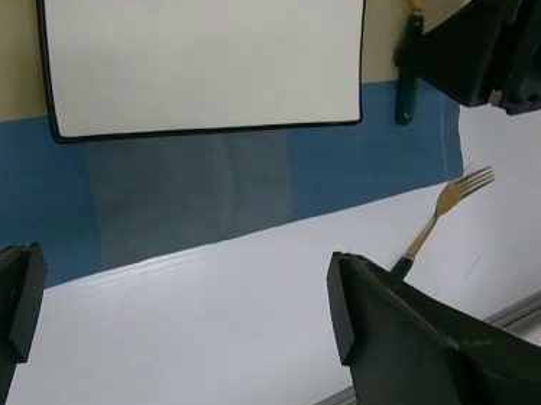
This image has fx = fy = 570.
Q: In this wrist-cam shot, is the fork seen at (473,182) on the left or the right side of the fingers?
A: Right.
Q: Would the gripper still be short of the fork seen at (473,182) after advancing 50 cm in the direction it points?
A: No.
